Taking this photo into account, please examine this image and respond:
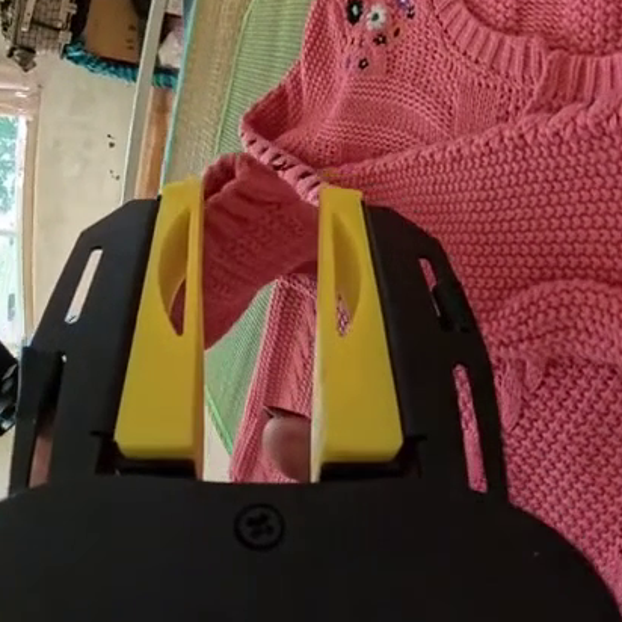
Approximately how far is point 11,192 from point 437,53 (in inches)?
122.71

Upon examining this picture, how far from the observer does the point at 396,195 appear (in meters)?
0.288

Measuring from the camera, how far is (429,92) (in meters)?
0.264

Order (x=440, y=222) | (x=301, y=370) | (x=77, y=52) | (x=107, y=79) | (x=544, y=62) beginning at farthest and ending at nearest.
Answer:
(x=107, y=79) > (x=77, y=52) > (x=301, y=370) > (x=440, y=222) > (x=544, y=62)

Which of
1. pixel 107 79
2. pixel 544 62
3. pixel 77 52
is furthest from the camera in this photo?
pixel 107 79

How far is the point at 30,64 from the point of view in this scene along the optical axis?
149.5 centimetres

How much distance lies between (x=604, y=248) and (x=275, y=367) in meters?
0.351

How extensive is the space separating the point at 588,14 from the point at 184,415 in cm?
26.0

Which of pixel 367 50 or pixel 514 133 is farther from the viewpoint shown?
pixel 367 50

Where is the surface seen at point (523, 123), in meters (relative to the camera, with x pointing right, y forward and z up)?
(0.116, 0.197, 0.093)

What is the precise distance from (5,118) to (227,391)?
2575 millimetres

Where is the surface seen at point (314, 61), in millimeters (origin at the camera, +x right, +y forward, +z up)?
(7, 352, 231)

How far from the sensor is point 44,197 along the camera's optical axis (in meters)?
2.413

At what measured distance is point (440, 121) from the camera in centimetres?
26.1

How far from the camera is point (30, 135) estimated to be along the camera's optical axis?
6.958 ft

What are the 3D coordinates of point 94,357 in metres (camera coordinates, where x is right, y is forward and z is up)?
(-0.039, 0.072, -0.010)

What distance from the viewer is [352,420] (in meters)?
0.073

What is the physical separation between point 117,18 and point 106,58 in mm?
214

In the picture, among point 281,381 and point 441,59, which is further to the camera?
point 281,381

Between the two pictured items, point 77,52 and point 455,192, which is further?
point 77,52

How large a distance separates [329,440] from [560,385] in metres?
0.204

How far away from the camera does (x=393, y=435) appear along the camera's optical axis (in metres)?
0.072

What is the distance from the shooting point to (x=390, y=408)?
74mm
